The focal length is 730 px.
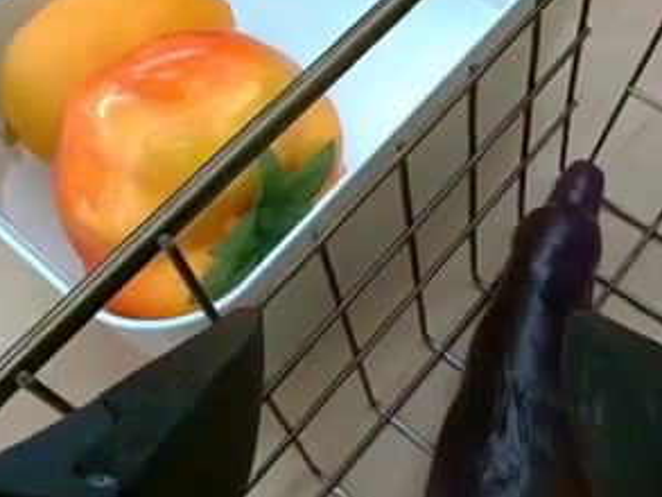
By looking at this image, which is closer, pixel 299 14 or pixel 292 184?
pixel 292 184

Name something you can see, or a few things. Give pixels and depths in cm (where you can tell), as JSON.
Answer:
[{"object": "orange pepper", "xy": [190, 150]}, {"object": "long purple eggplant", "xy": [523, 421], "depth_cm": 15.4}]

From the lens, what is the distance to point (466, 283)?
234 millimetres

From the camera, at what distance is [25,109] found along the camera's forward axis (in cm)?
22.1

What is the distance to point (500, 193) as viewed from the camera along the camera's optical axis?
0.23 metres

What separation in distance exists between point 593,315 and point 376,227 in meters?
0.08

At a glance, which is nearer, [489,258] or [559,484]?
[559,484]

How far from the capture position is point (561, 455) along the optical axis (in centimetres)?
15.3

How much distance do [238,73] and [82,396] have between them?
0.11 m

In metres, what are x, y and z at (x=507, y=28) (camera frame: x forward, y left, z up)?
(0.180, -0.044, 0.055)

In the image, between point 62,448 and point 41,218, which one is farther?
point 41,218

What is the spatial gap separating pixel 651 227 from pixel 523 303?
0.319ft

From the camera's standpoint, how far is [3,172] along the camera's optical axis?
25.0 centimetres

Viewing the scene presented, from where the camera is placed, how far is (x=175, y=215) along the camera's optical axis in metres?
0.11

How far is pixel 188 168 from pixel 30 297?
3.86 inches

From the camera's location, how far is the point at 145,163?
171 millimetres

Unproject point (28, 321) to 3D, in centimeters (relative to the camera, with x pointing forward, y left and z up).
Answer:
(23.3, 9.6, -2.3)

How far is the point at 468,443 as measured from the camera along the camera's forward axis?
0.16 m
